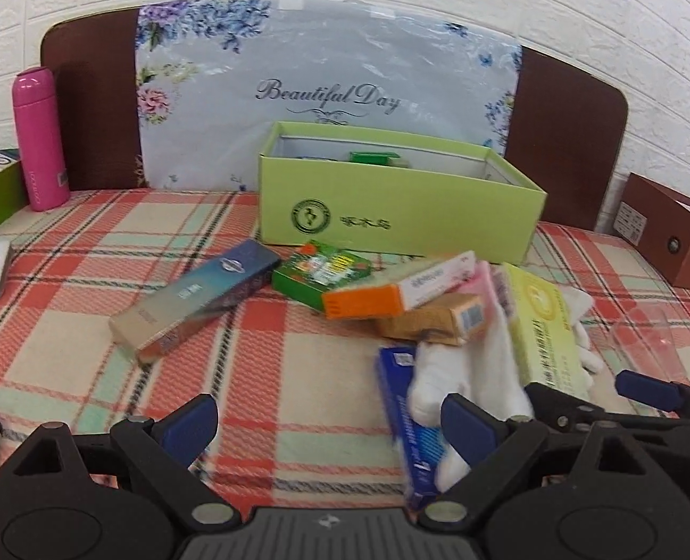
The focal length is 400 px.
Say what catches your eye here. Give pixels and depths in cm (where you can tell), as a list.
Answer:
- long teal carton (198, 304): 26.4 cm
- orange-ended box (398, 288): 23.7 cm
- blue box (407, 423)
- plaid tablecloth (67, 260): 31.7 cm
- green packet (320, 274): 31.4 cm

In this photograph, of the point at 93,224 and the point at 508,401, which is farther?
the point at 93,224

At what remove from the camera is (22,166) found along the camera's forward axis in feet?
1.256

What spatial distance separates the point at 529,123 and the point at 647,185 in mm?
237

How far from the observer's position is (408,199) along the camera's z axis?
1.157 feet

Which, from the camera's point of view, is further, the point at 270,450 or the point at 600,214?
the point at 600,214

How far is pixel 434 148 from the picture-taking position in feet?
1.569

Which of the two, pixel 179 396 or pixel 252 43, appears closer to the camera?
pixel 179 396

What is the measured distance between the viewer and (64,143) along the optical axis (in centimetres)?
43.6

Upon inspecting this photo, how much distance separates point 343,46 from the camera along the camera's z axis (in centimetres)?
41.0

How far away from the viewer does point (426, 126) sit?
470 mm

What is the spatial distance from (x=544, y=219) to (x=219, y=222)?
1.524ft

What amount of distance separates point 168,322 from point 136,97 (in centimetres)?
34.7

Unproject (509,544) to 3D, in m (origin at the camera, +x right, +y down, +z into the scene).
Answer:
(0.026, 0.040, 0.047)

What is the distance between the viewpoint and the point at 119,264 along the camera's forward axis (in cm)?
32.2

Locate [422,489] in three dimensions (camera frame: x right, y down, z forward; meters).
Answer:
(0.039, 0.102, 0.173)

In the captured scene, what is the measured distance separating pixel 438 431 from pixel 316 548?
167 millimetres

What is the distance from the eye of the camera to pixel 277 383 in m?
0.243
